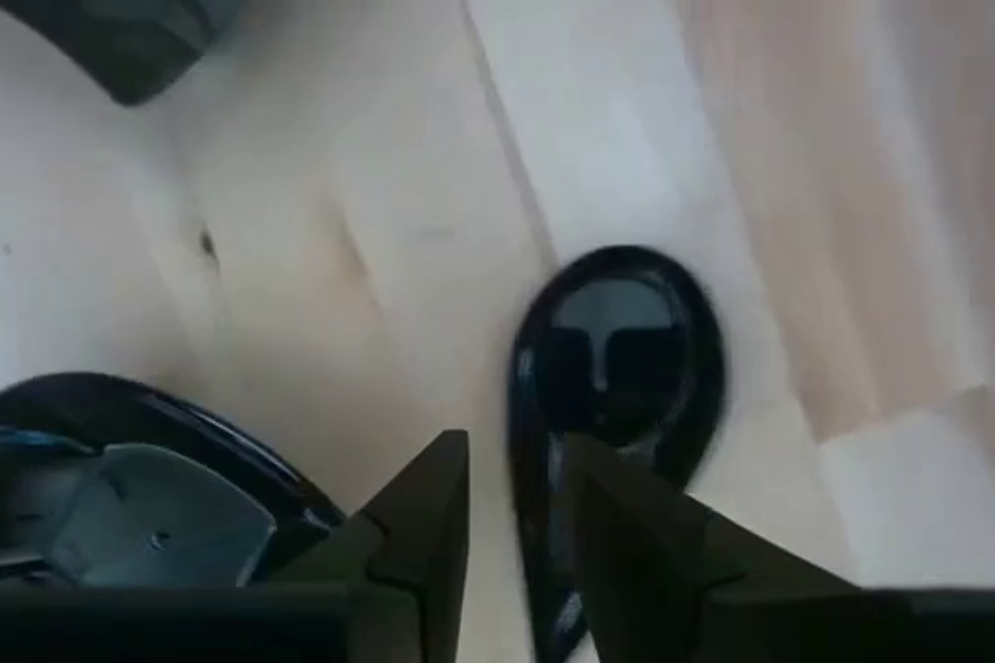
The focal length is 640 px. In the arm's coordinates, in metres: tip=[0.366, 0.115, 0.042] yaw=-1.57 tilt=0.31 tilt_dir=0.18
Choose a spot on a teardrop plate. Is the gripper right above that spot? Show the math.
Teardrop plate: at (615, 375)
Spot straight below the gripper: (508, 415)
Error right in the image ≈ 0.025 m
Error up in the image ≈ 0.010 m
Image right, in the arm's axes = (cos(yaw), sin(yaw)) = (cos(-1.57), sin(-1.57)) = (0.001, -1.000)
Image up, in the arm's axes = (-sin(yaw), cos(yaw)) = (1.000, 0.001)
Move = error right × image right + error up × image up = 0.025 × (0.001, -1.000) + 0.010 × (1.000, 0.001) = (0.010, -0.025) m
New position = tip + move = (0.366, 0.115) + (0.010, -0.025) = (0.376, 0.090) m
Length of the move = √(0.010² + (-0.025)²) = 0.027 m
Lined up (within 0.02 m)? 0.027 ≥ 0.02, so no
